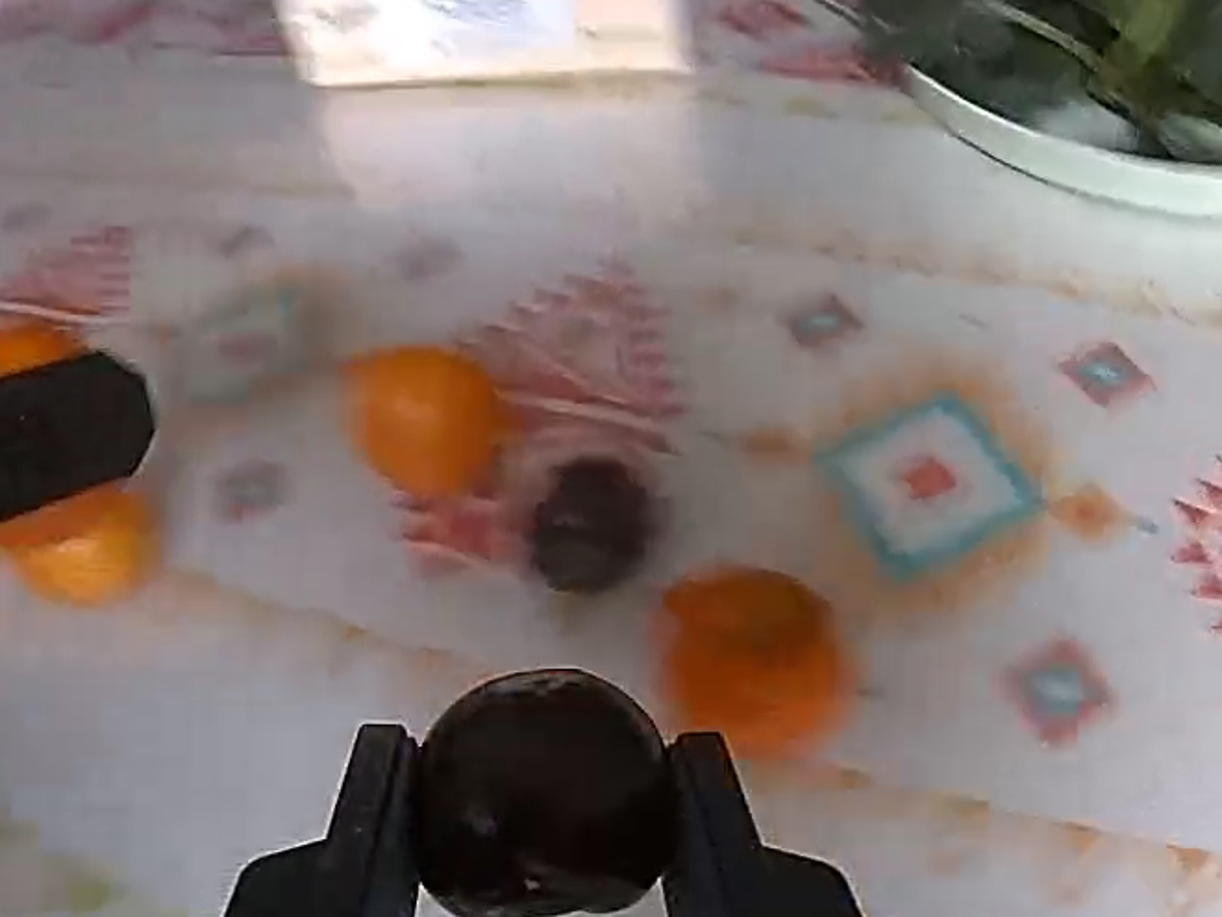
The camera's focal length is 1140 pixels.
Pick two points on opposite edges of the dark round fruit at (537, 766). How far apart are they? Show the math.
Physical span ≈ 2.6 cm
Endpoints: (526, 671), (556, 916)
Span in pixels = √((556 − 526)² + (916 − 671)²) = 247 px
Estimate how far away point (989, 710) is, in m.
0.192
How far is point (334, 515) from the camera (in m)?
0.257
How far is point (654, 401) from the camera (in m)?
0.263
